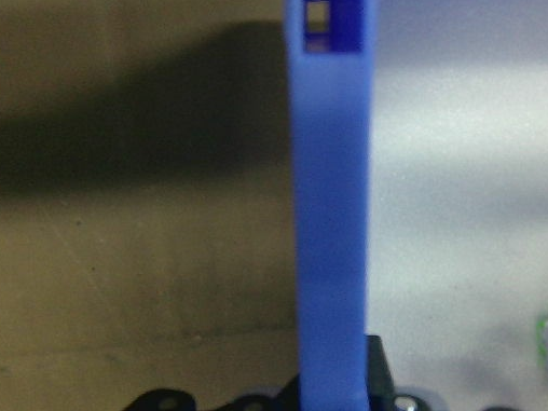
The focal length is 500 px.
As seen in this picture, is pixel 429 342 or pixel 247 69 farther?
pixel 429 342

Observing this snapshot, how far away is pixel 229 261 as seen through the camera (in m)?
0.266

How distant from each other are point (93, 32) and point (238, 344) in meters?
0.176

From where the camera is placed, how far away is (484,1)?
21.3 centimetres

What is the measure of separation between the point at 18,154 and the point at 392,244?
18.6cm

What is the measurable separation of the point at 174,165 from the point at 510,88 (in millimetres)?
163

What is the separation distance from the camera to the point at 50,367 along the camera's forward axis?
27.8cm

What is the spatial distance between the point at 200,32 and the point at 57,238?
0.407 ft

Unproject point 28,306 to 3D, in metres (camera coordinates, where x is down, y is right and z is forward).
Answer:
(0.053, -0.128, 0.267)

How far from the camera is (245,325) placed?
278mm

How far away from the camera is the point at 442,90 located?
22.6 cm

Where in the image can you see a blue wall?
[331,216]

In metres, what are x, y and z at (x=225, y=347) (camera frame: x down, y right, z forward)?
(0.080, -0.027, 0.282)

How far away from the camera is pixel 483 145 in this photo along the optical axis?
23.5cm

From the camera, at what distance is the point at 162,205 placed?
25.4 centimetres

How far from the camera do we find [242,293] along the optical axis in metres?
0.272

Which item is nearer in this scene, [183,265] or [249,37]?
[249,37]

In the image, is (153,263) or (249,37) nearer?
(249,37)
